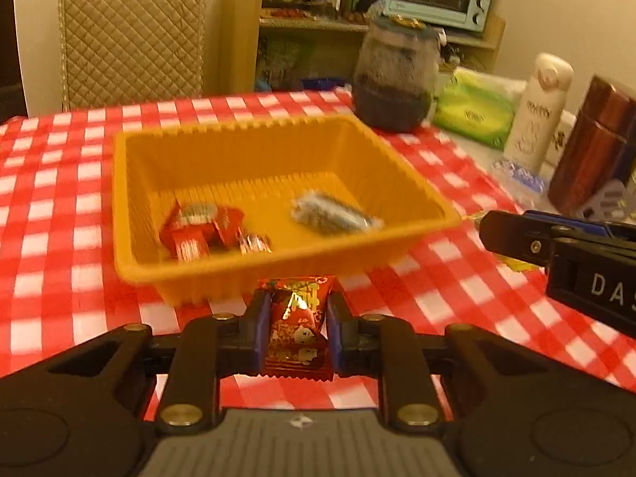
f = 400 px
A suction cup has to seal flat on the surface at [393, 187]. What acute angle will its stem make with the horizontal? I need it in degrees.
15
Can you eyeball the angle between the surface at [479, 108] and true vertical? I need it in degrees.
25
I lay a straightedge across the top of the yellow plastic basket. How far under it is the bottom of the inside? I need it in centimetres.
6.7
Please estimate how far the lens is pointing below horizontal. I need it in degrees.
41
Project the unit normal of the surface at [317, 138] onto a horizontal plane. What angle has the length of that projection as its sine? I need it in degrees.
73
